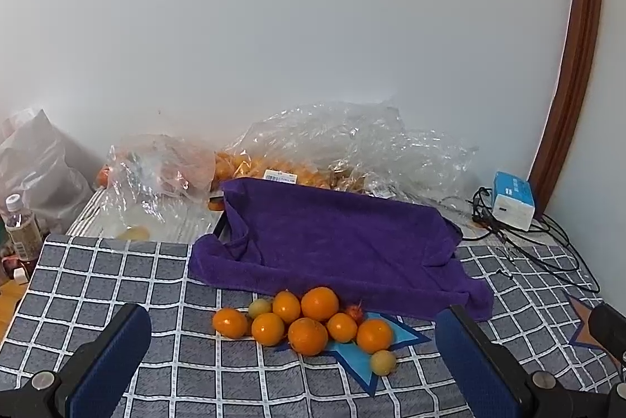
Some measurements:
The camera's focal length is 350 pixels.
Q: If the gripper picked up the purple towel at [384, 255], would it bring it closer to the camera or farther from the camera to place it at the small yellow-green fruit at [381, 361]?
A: closer
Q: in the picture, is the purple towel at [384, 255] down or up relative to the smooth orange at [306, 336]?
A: up
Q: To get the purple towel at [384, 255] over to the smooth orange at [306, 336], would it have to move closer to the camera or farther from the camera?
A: closer
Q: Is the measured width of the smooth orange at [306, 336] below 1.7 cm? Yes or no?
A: no
